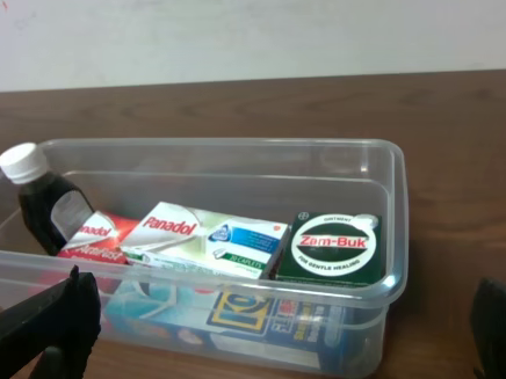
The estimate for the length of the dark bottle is 84 millimeters.
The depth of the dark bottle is 312 millimeters.
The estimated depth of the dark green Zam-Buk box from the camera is 241 millimeters.
